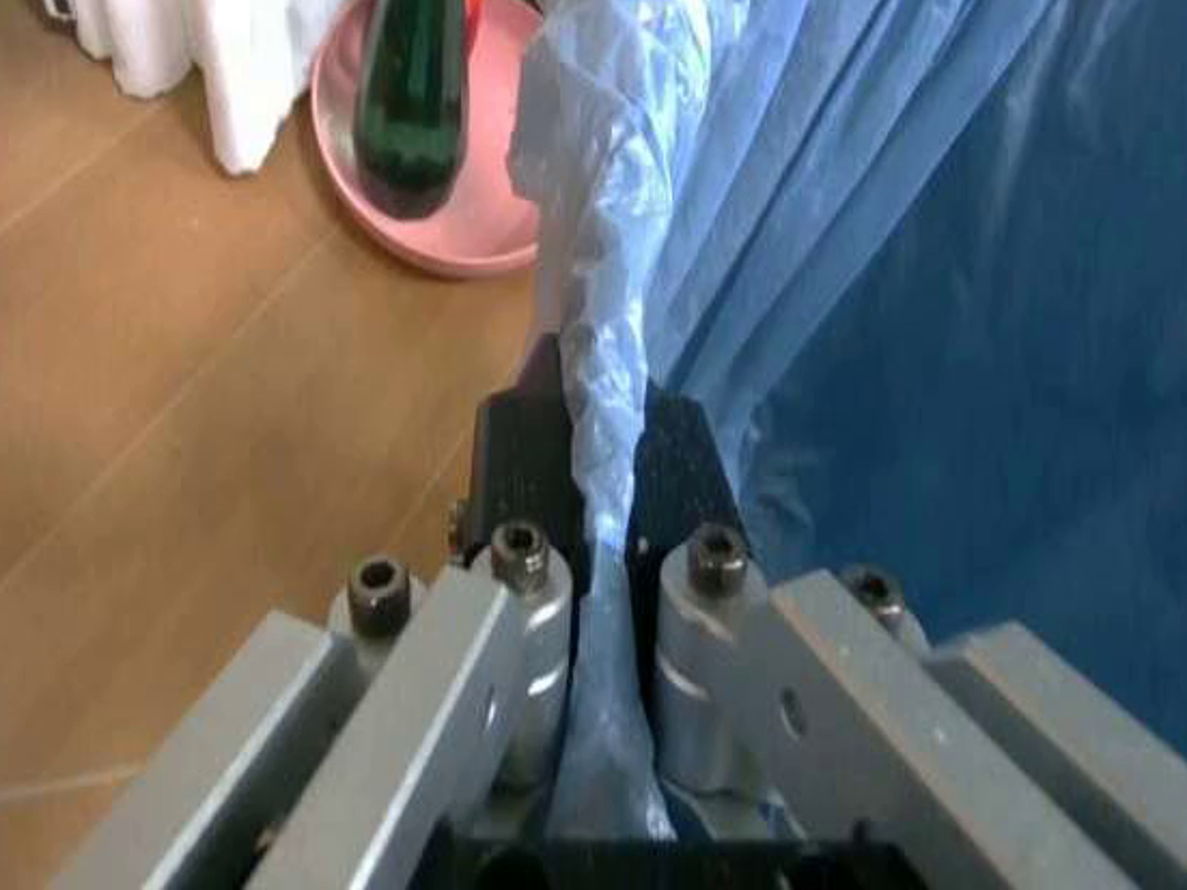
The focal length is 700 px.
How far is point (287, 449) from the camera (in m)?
0.423
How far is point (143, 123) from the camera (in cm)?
47.8
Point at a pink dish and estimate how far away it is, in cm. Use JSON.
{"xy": [479, 233], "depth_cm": 50.7}
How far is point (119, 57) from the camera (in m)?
0.467
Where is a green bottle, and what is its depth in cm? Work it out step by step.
Pixel: (412, 91)
Opposite edges: (367, 36), (464, 36)
Apparent span = 464 - 367 = 97 px
True span ≈ 5.9 cm
Depth = focal length × true span / apparent span = 700 × 5.9 / 97 = 42.6 cm
